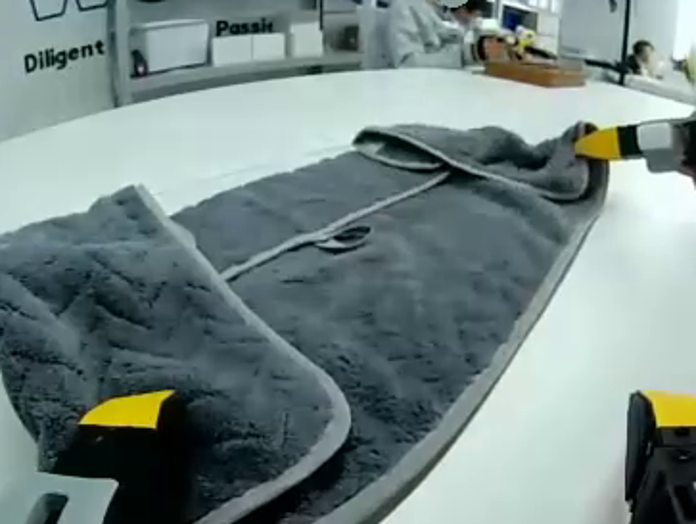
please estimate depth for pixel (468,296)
20.9 cm
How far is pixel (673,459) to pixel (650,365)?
12.1 cm
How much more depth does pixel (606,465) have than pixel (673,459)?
5.8 cm
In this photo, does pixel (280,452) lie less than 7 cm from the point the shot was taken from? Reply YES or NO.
NO
